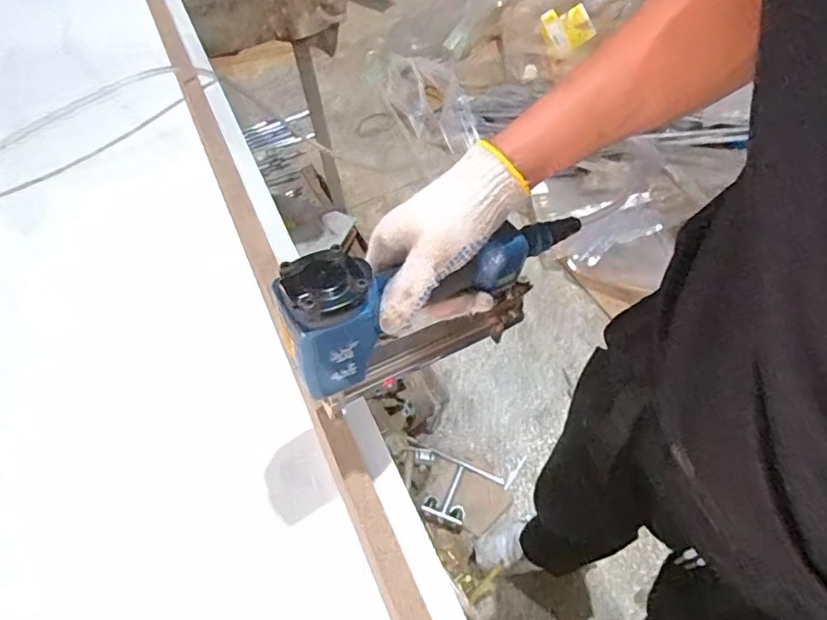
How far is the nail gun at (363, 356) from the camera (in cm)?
45.4
